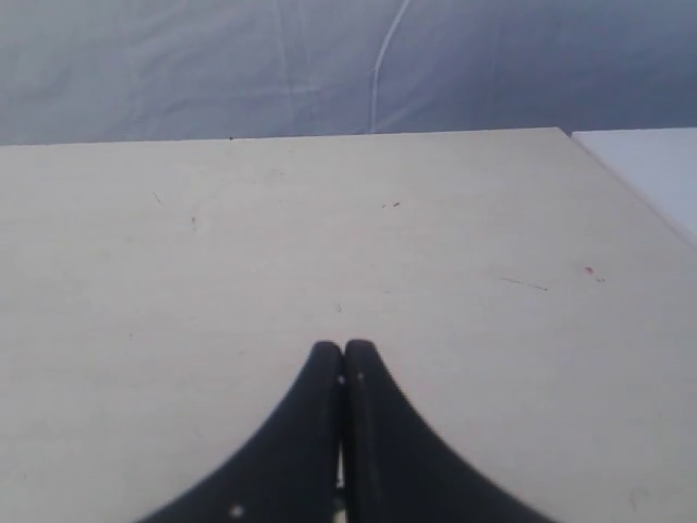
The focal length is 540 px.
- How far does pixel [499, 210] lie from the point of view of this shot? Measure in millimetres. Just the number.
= 535
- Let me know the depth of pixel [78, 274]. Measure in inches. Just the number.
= 17.2
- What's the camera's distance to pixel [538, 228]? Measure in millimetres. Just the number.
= 511
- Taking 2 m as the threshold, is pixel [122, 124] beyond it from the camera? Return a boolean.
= False
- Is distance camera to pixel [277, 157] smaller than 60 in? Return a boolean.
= True
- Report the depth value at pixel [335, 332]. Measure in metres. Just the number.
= 0.388
